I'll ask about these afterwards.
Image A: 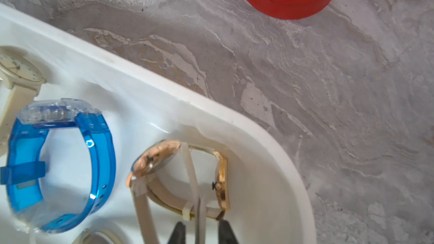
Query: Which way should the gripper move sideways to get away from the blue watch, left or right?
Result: right
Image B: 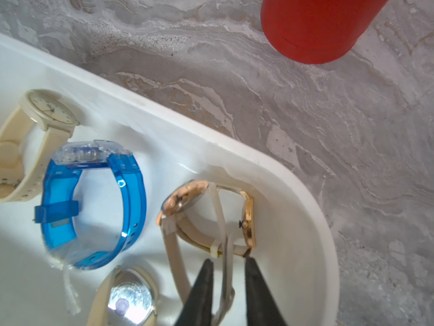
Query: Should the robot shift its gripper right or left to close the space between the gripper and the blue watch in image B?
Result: left
